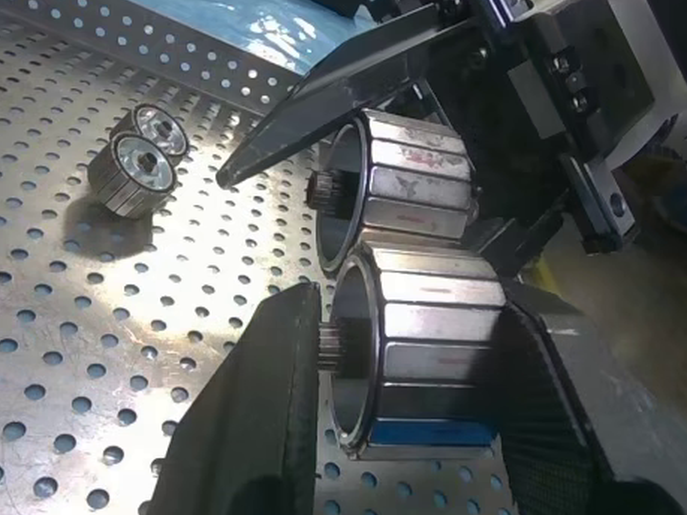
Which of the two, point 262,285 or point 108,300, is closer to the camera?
point 108,300

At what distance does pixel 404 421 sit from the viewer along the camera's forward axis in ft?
0.27

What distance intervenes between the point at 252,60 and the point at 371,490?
0.960 ft

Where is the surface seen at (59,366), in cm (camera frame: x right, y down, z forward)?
(-9.4, 3.6, 19.3)

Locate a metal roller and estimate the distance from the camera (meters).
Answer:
(424, 352), 0.082 meters

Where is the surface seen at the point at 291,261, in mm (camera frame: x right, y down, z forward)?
(-26, 2, 294)

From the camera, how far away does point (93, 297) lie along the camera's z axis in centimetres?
22.2

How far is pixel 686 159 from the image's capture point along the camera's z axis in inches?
11.14

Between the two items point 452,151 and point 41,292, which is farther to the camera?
point 41,292

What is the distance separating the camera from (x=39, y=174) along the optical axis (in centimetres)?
26.1

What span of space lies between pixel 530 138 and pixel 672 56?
0.129 feet

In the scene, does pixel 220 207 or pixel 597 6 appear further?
pixel 220 207

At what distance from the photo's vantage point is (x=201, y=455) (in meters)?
0.06

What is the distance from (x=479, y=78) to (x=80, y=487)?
156mm

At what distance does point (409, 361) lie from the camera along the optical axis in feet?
0.27

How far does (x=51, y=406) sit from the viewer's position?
0.594 ft

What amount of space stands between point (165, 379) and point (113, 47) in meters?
0.27

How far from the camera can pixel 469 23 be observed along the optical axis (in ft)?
0.46
